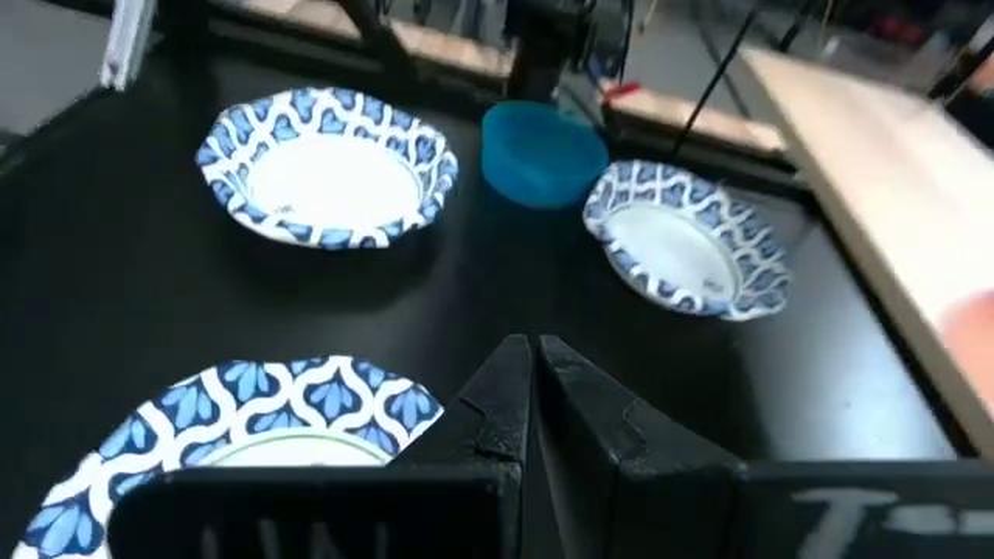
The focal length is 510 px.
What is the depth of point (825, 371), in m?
0.397
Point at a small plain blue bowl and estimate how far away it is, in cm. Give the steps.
Location: (544, 148)
Edges: (483, 125), (591, 186)
Size in the image = √((591 - 483)² + (186 - 125)²) = 124 px
Physical size ≈ 11.2 cm
Depth = focal length · physical size / size in the image = 510 · 11.2 / 124 = 46.1 cm
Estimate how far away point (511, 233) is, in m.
0.421
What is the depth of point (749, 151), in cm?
61.6
